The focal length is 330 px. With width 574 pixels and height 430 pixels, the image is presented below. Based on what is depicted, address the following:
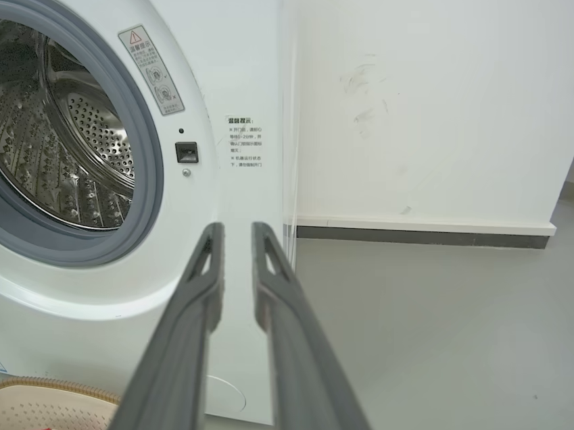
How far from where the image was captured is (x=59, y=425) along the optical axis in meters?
0.467

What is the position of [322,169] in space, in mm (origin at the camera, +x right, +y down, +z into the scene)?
(93, -126, 945)

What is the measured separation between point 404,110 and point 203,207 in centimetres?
66.7

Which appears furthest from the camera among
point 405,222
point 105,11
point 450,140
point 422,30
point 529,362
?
point 405,222

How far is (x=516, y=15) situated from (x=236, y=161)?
76.9 cm

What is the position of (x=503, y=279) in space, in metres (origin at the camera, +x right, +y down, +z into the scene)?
(0.527, 0.160, 0.899)

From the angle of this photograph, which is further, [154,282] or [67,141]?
[67,141]

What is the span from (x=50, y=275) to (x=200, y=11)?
0.419 meters

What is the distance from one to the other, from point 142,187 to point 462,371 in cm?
66.7

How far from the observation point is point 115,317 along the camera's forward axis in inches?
17.21

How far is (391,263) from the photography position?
0.949 m

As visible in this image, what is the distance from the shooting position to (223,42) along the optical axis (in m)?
0.262

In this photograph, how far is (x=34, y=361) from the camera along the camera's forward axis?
52.5 cm

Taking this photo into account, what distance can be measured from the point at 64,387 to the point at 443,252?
94.4 cm

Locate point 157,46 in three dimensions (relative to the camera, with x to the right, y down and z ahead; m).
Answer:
(-0.115, -0.152, 0.281)

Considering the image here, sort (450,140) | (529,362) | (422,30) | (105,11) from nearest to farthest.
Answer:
(105,11), (529,362), (422,30), (450,140)

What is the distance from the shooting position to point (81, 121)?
721 mm

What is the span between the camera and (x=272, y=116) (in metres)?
0.289

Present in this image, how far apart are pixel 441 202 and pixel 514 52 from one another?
37.1 centimetres

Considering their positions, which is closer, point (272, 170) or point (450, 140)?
point (272, 170)

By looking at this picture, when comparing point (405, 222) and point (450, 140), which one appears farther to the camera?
point (405, 222)

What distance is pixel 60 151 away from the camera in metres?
0.698

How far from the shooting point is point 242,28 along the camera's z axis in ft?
0.842
